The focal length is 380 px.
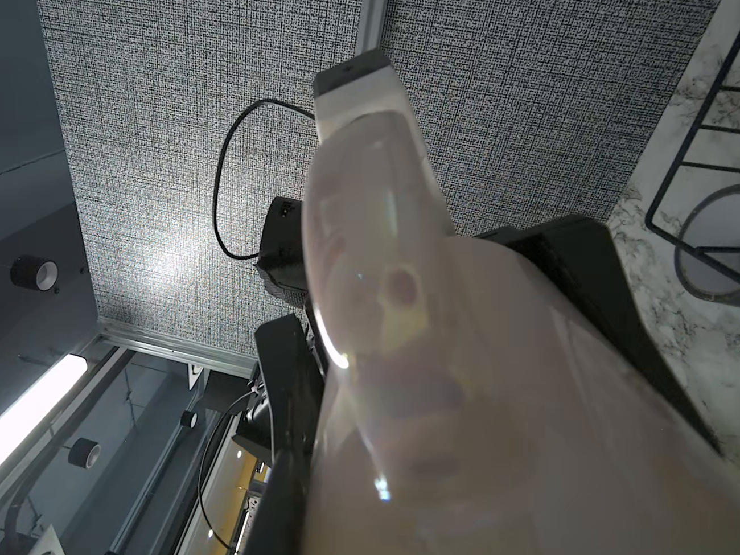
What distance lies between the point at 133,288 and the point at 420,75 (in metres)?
0.715

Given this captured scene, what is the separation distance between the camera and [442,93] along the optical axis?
0.605 metres

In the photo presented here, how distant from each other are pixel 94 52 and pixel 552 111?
0.748 m

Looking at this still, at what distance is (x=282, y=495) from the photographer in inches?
2.94

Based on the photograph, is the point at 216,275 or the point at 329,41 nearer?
the point at 329,41

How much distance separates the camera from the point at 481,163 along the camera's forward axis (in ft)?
2.146

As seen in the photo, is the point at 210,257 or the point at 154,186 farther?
the point at 210,257

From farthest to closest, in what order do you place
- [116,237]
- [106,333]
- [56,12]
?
[106,333] → [116,237] → [56,12]

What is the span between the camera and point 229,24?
0.556m

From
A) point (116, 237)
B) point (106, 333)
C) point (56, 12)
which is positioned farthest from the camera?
point (106, 333)

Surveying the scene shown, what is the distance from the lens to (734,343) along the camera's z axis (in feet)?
1.350

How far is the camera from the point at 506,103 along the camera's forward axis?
0.610m

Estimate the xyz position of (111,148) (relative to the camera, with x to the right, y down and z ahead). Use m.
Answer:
(-0.490, -0.227, 0.648)

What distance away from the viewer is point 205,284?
779 millimetres

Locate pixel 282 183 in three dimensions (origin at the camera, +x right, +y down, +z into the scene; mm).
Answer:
(-163, -162, 676)

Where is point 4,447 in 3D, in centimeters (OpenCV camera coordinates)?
(-61.6, 26.9, 56.9)

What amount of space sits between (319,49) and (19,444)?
2.610ft

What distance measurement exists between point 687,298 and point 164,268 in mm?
835

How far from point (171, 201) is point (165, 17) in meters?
0.293

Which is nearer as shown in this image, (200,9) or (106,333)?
(200,9)

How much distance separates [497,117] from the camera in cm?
62.0

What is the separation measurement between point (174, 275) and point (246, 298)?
16.4 cm

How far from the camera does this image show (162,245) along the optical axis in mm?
739
